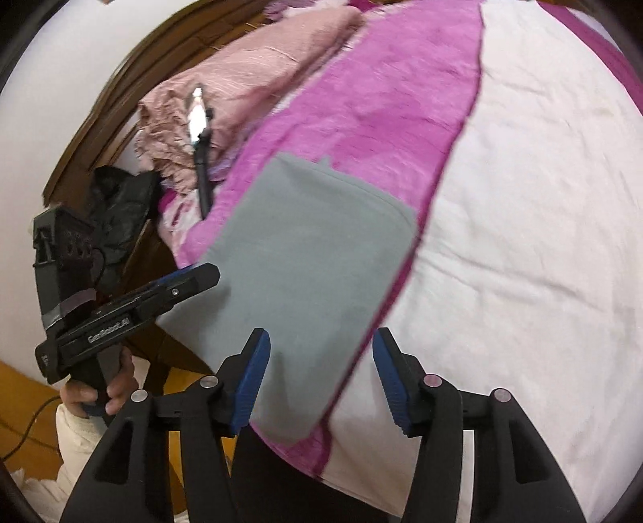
Query: Which is the closer of the two, the spot at (x=265, y=410) or the spot at (x=257, y=374)?
Result: It's the spot at (x=257, y=374).
Query: What's the distance to the spot at (x=122, y=291) from the camera position in centimeters? Roughly is fine.
Result: Looks like 54 cm.
Query: How much more distant from the viewpoint is the spot at (x=326, y=128) than the spot at (x=168, y=291) in centimeters? Roughly is fine.
Result: 17 cm farther.
Query: Tell me how far into the scene the spot at (x=293, y=249) sits, measured from the camera. Report lengths in centimeters. Roughly is fine.
Result: About 19 cm from the camera.
Query: Find the depth of the spot at (x=171, y=176). Report lengths in centimeters. Roughly is fine.
Result: That's 57 cm.
Query: How far off is the spot at (x=326, y=128) from the spot at (x=168, y=291) in centimeters? Roughly is fine.
Result: Around 30 cm.
